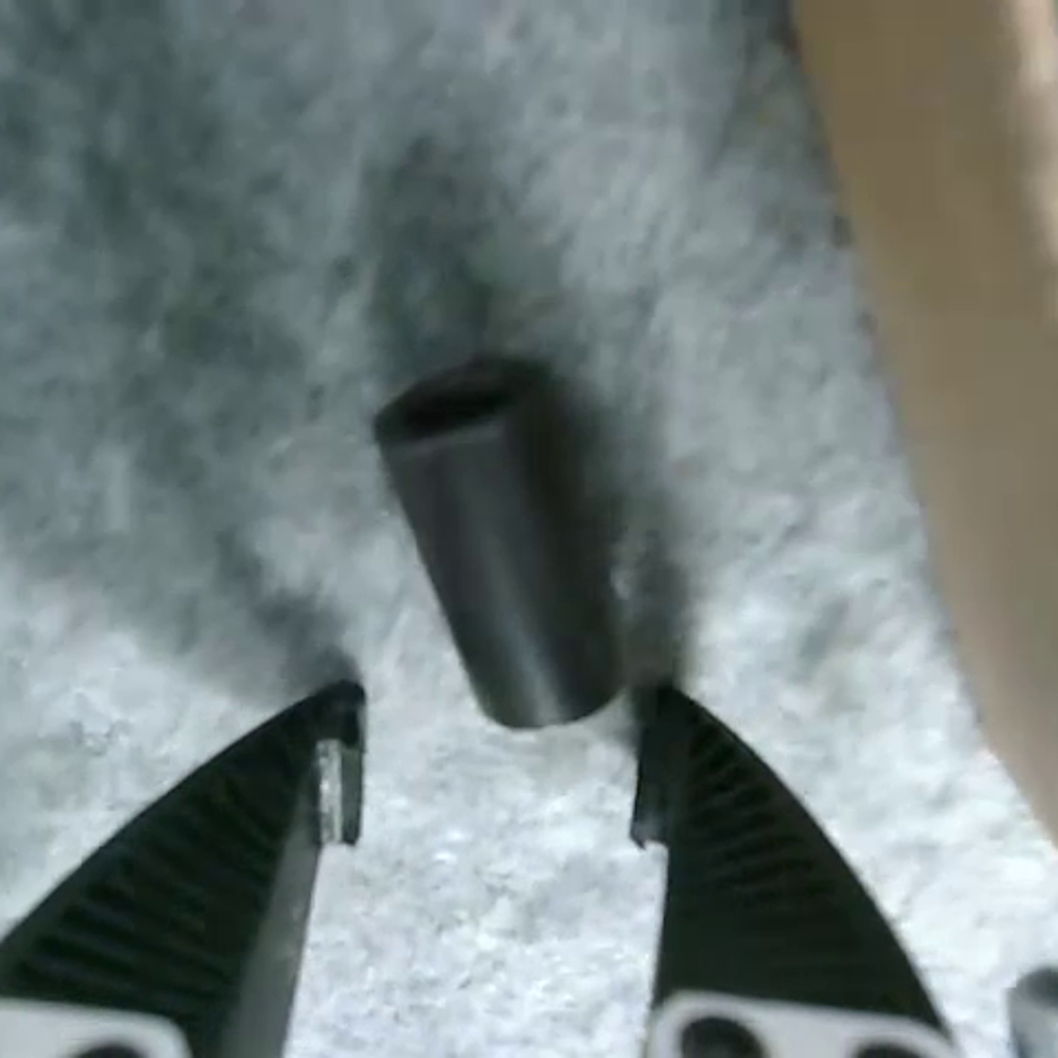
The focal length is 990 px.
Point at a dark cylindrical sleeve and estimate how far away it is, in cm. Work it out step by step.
Position in the image: (494, 541)
Edge pixels: (452, 373), (568, 722)
Size in pixels = √((568 - 452)² + (722 - 373)²) = 368 px
Physical size ≈ 3.7 cm
Depth = focal length · physical size / size in pixels = 990 · 3.7 / 368 = 10.0 cm
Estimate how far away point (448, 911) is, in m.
0.13
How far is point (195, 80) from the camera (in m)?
0.09
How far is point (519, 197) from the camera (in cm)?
9.2
